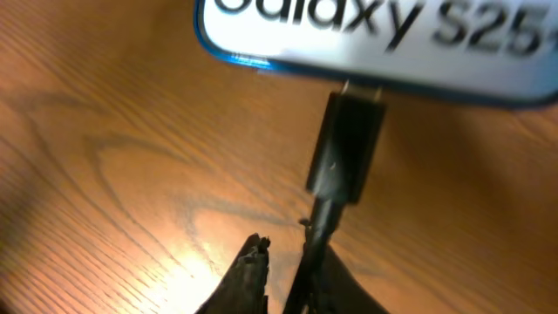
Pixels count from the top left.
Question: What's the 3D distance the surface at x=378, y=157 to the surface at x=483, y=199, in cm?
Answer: Approximately 9.8cm

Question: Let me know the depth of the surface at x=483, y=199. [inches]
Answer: Approximately 9.8in

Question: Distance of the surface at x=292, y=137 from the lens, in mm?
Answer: Approximately 268mm

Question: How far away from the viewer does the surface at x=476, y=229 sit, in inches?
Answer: Approximately 9.6in

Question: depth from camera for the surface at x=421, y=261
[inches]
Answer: Approximately 9.5in

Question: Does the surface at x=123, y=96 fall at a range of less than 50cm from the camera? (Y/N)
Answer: Y

